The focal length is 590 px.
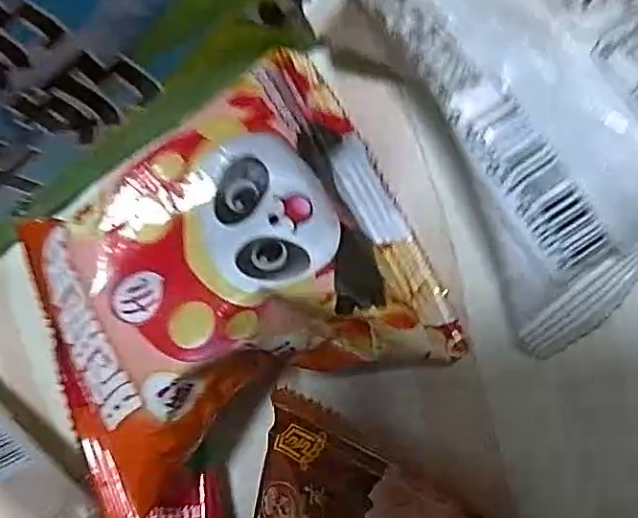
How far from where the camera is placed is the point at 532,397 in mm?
126

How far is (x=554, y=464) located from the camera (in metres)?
0.121

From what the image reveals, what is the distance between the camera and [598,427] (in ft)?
0.389

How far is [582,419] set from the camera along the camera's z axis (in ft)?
0.395
